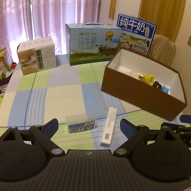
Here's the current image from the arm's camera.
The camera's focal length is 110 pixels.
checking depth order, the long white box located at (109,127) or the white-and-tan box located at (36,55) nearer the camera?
long white box
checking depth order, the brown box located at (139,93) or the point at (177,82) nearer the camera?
brown box located at (139,93)
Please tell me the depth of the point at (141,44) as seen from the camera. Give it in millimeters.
566
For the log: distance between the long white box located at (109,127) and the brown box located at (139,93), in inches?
6.5
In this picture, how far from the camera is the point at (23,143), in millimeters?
58
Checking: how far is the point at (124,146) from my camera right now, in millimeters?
67
